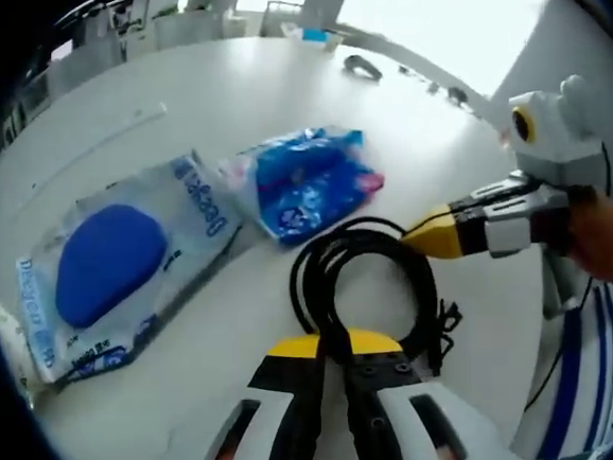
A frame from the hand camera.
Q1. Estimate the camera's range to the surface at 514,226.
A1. 3.7 in from the camera.

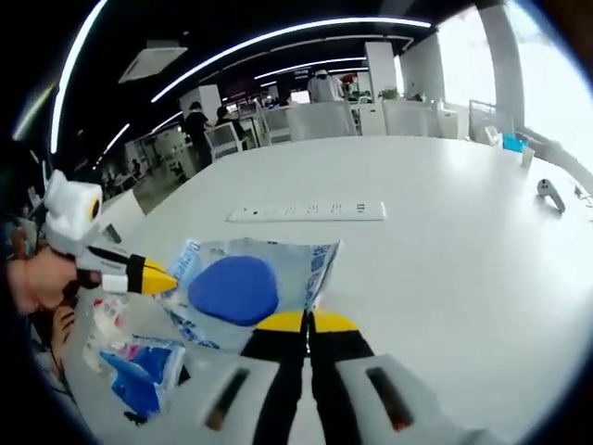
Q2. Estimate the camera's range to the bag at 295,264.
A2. 6.7 in from the camera.

